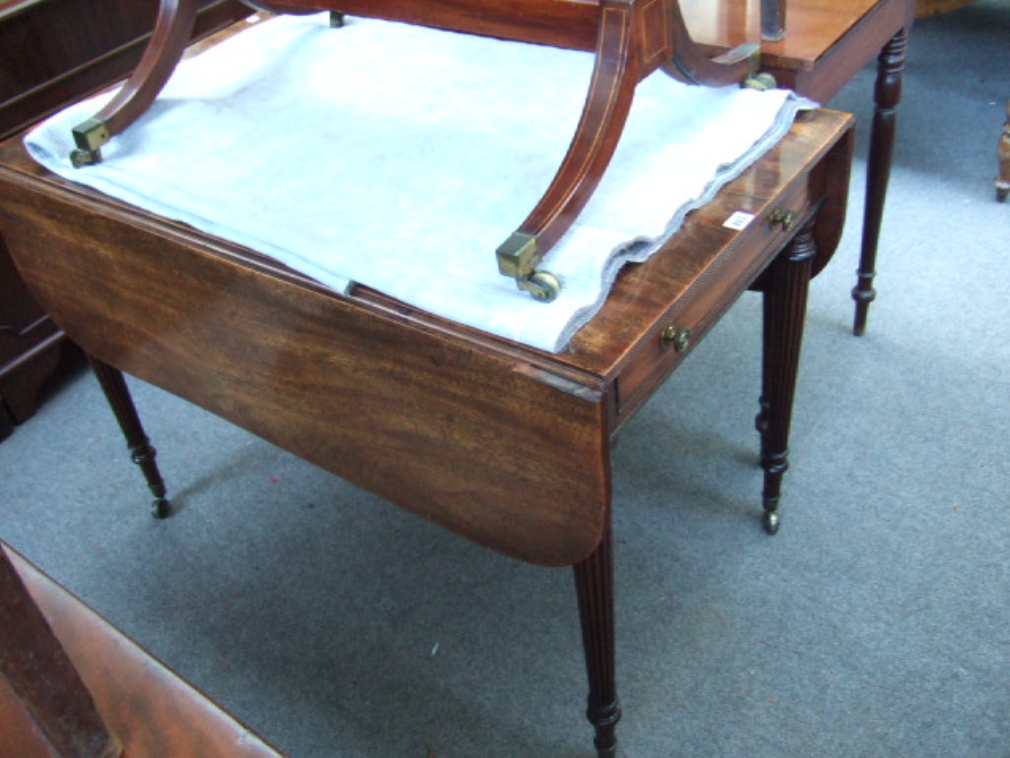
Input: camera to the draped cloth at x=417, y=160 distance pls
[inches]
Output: Somewhere near 81.2 inches.
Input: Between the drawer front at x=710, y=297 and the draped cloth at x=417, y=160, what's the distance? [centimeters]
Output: Looks like 42.1 centimeters.
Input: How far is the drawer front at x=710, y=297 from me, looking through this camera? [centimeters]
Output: About 199.0 centimeters from the camera.
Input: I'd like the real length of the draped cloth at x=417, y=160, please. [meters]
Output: Around 0.932 meters long.
